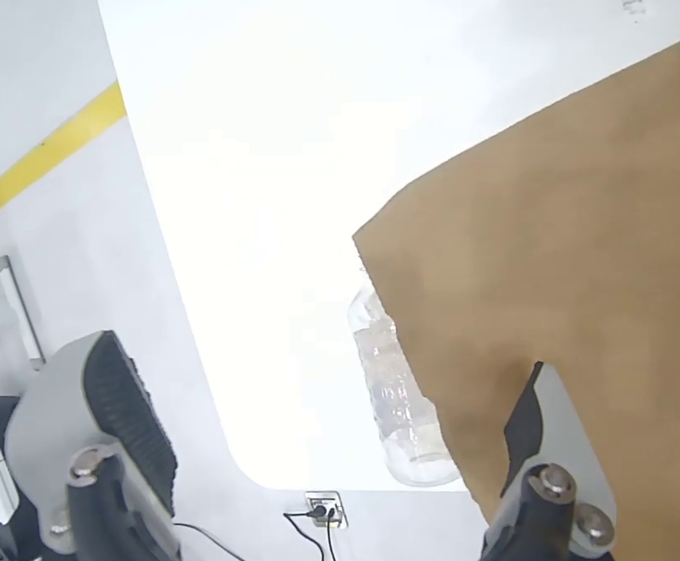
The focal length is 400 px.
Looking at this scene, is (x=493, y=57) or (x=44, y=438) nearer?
(x=44, y=438)

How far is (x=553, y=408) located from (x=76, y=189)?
1.505 m

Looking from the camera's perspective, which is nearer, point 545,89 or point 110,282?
point 545,89

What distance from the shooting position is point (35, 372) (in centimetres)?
148.8

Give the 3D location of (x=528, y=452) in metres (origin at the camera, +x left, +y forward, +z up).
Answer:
(-0.046, 0.093, -0.042)

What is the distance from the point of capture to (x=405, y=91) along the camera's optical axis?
11.13 inches

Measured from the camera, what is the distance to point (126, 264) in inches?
48.03

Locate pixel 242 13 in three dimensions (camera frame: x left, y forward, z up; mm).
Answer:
(72, 319, 197)

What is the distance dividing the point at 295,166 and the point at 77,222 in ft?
4.166

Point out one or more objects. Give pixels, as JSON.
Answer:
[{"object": "clear jar", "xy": [397, 403]}]

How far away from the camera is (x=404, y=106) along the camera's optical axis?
0.284 meters

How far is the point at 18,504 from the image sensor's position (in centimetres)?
131.9

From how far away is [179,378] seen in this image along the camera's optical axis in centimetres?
121.0

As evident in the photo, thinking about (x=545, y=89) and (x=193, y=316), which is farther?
(x=193, y=316)

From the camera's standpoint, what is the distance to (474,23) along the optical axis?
0.862 ft

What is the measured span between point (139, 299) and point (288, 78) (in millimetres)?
1096

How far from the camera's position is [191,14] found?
1.100ft

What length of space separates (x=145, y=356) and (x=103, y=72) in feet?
2.736
